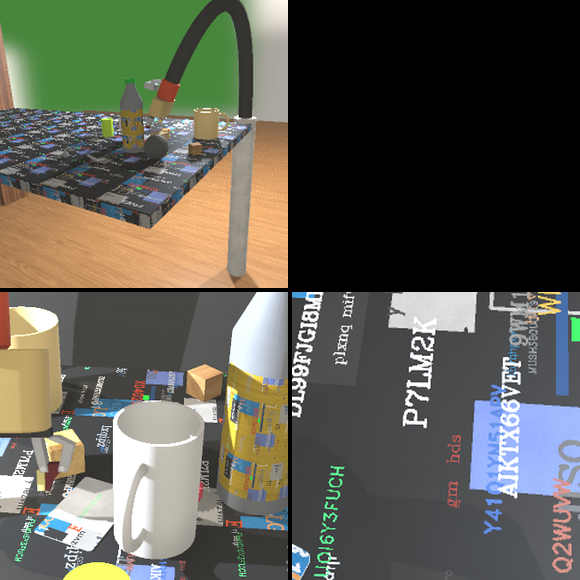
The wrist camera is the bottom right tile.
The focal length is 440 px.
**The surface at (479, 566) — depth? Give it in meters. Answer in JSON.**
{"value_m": 0.157}

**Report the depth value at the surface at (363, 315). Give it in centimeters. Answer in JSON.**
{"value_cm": 19.0}

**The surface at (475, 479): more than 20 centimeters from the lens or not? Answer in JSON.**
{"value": false}

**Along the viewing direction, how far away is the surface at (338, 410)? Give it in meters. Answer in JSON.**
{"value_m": 0.176}

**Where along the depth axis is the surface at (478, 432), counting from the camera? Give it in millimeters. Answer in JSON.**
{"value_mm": 173}

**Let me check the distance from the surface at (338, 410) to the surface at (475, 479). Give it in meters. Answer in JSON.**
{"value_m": 0.061}

